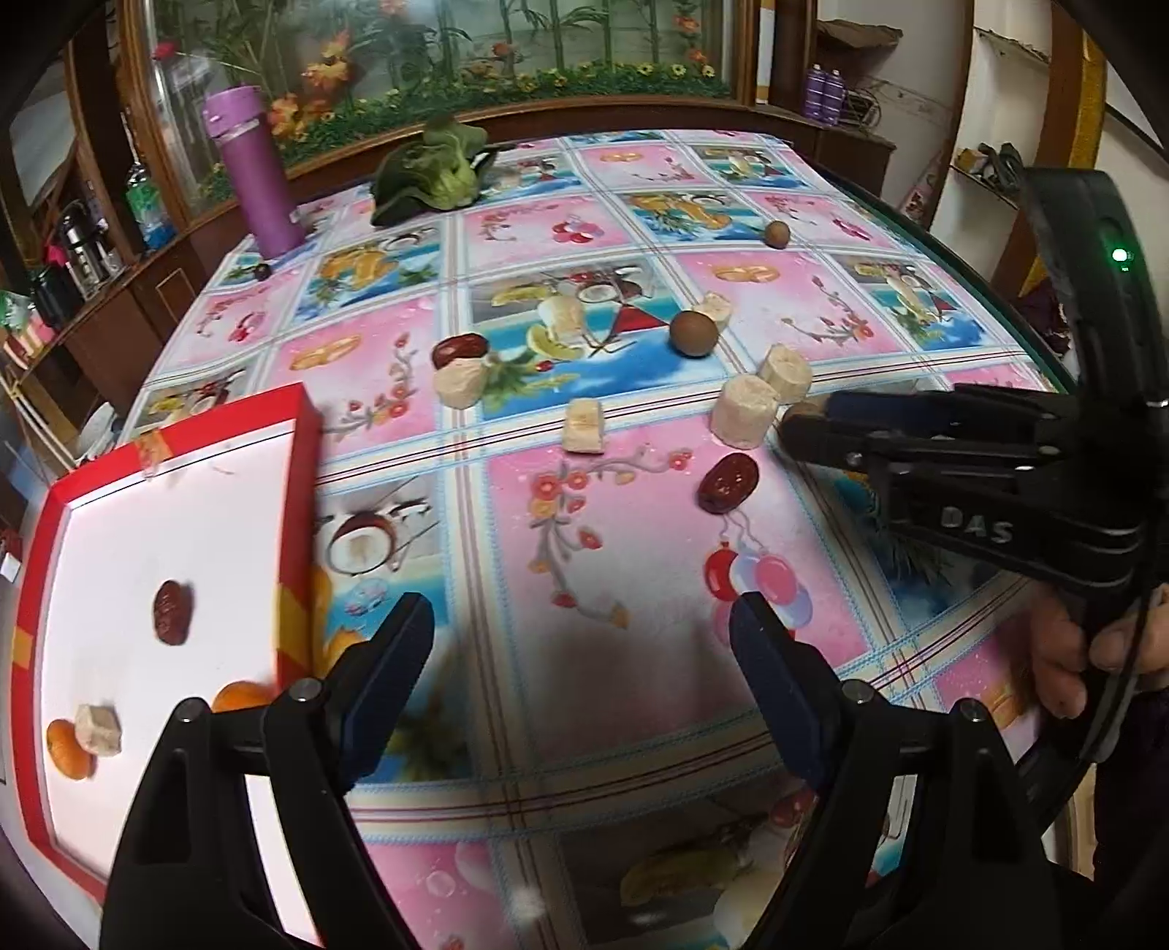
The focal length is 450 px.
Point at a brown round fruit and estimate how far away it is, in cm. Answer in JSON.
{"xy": [692, 331], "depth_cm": 21.1}
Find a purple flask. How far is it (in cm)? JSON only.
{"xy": [278, 215], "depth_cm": 34.3}
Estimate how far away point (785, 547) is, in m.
0.160
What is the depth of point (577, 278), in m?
0.272
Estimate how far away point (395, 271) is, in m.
0.301
